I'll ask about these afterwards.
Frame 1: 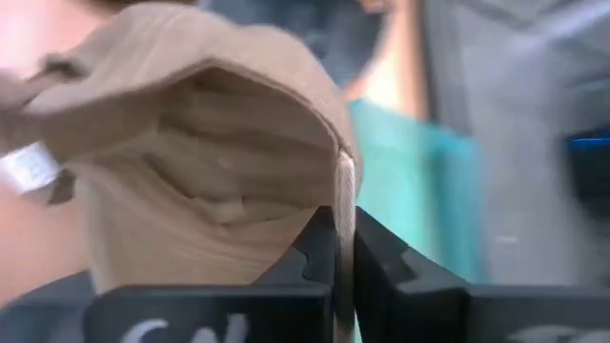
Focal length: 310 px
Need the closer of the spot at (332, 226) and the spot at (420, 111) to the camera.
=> The spot at (332, 226)
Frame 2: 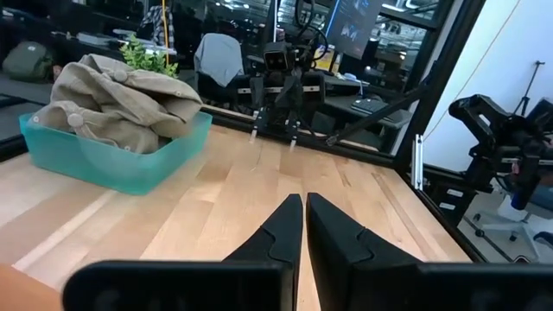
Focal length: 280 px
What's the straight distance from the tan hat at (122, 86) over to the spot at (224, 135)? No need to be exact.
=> Roughly 346 mm
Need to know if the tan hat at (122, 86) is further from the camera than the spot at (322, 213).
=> Yes
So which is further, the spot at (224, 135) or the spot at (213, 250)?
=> The spot at (224, 135)
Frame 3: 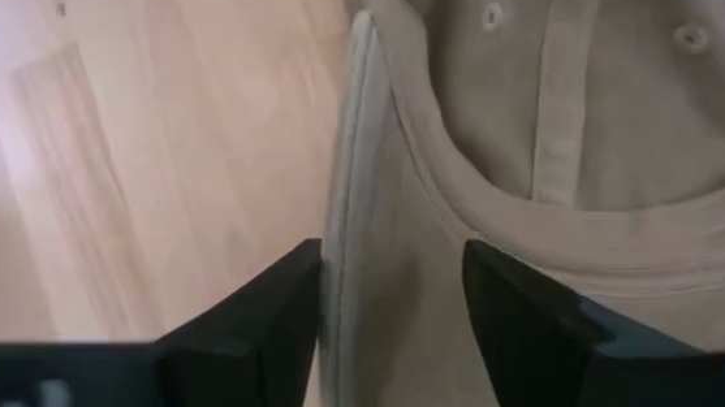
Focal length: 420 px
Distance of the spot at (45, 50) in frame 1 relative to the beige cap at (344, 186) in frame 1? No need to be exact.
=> Roughly 291 mm
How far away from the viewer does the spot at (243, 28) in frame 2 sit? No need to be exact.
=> Roughly 3394 mm
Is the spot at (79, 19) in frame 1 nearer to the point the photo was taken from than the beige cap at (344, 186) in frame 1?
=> No
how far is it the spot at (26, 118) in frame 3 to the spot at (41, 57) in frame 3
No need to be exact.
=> Roughly 27 mm
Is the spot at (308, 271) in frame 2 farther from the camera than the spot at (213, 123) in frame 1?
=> Yes
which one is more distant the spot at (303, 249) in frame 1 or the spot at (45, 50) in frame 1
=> The spot at (45, 50) in frame 1
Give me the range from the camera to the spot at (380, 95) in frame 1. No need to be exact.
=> Roughly 416 mm
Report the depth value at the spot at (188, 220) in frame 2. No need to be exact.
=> Roughly 379 mm
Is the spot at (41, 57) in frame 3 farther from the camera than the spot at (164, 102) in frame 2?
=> No
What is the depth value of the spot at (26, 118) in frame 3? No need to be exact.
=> Roughly 175 mm
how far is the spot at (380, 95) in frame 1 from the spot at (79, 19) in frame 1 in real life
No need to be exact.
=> Roughly 334 mm
